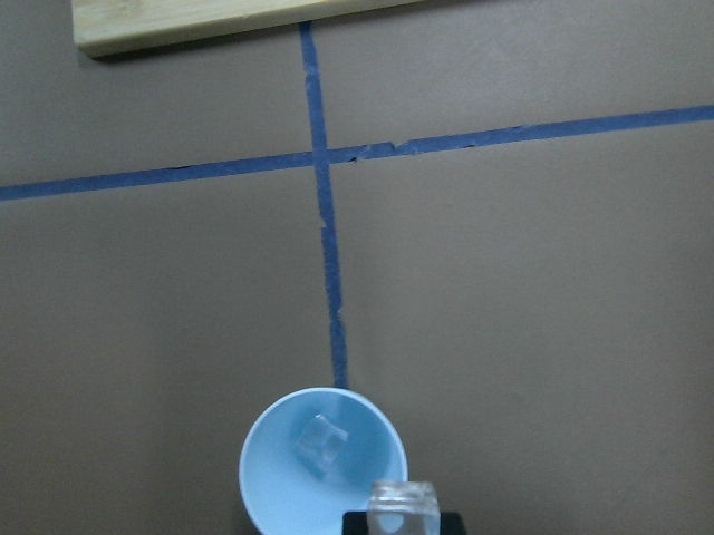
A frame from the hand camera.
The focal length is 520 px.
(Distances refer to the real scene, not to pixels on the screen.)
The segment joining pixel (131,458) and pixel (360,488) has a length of 0.15 metres.
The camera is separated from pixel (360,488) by 0.30 metres.
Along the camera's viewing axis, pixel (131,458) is 0.33 metres out.
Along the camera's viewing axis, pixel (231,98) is 0.35 metres out.
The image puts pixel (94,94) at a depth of 0.36 metres.
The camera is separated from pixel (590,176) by 0.33 metres.
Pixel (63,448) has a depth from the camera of 0.33 metres.
